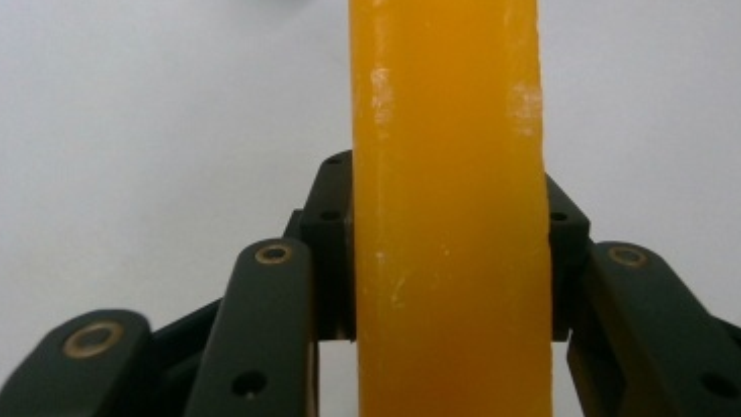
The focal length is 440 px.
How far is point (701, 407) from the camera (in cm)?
4.8
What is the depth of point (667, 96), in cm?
20.7
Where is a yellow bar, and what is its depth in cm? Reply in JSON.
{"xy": [452, 207], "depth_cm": 7.5}
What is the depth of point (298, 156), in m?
0.200
